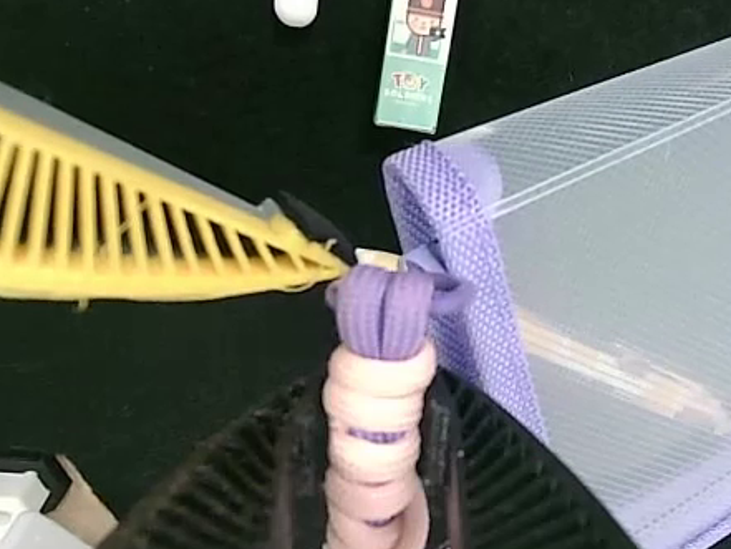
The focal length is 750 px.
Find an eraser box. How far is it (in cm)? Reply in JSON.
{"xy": [426, 25], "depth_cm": 19.8}
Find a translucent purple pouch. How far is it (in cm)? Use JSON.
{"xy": [690, 242], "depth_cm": 24.0}
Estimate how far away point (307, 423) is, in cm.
11.7
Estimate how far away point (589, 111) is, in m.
0.223
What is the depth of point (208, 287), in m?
0.114
